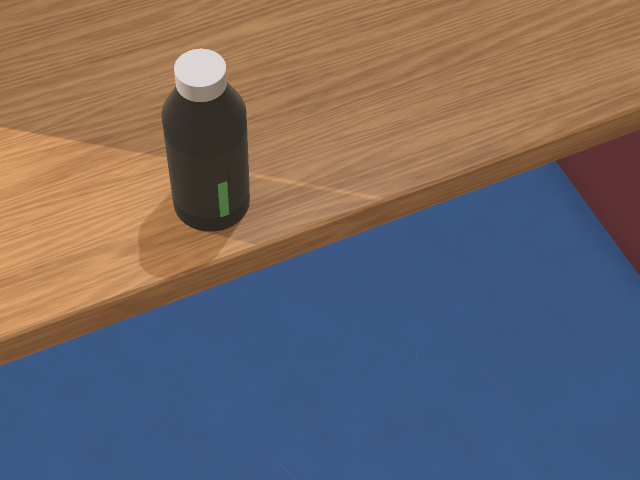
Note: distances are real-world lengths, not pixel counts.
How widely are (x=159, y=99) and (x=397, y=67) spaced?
17.5 centimetres

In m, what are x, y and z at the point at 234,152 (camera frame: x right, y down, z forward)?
(-0.052, -0.053, 0.696)

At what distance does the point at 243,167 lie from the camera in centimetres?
71.9

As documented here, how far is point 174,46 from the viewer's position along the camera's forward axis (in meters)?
0.845

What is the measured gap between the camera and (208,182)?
27.86 inches

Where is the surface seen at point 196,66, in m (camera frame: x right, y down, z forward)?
(-0.071, -0.100, 0.660)

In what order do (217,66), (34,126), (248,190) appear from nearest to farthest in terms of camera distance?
1. (217,66)
2. (248,190)
3. (34,126)

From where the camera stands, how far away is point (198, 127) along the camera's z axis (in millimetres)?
672

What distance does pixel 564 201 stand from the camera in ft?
5.350

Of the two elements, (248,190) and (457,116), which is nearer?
(248,190)

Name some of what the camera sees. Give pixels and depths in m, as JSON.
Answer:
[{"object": "bottle", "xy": [206, 144], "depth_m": 0.678}]

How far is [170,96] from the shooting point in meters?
0.682

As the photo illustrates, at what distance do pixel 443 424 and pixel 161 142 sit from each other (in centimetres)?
75.0

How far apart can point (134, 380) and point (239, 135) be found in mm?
822

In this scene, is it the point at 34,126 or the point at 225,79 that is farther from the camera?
the point at 34,126

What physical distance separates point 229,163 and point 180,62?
0.238 feet

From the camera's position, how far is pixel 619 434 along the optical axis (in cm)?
142.7

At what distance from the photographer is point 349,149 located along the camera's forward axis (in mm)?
794
